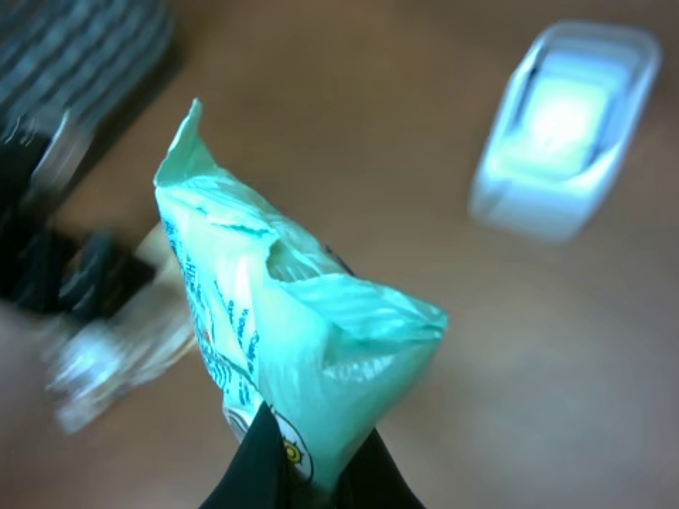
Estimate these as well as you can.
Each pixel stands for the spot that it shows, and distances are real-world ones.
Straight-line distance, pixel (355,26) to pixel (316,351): 53 cm.
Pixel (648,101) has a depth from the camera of 41 cm.
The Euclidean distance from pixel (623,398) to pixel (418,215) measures 21 cm.
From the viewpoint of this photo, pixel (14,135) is 29 cm away.
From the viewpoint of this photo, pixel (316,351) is 7 cm away.
